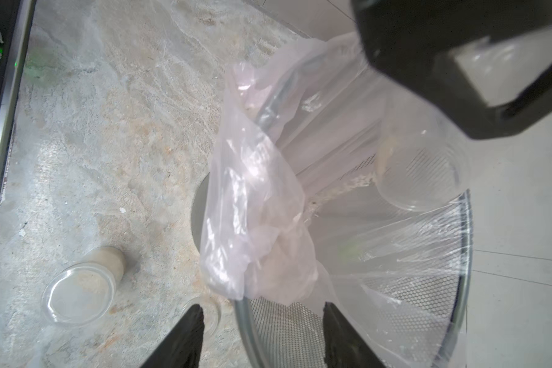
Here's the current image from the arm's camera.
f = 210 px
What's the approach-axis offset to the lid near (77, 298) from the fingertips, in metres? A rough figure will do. 0.07
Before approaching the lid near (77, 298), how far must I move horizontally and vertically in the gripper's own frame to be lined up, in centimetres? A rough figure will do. left by 18; down by 8
